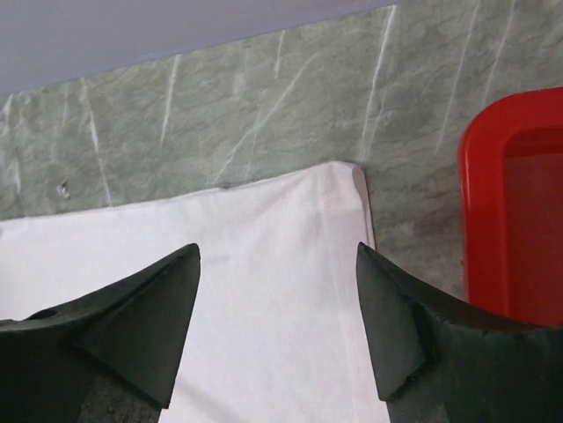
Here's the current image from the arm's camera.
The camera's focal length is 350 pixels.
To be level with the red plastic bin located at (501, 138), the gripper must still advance 1.7 centimetres.
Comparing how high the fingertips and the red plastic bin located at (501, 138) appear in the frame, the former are lower.
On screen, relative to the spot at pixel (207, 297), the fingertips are higher.
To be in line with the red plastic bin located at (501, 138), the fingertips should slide 8.1 centimetres to the right.
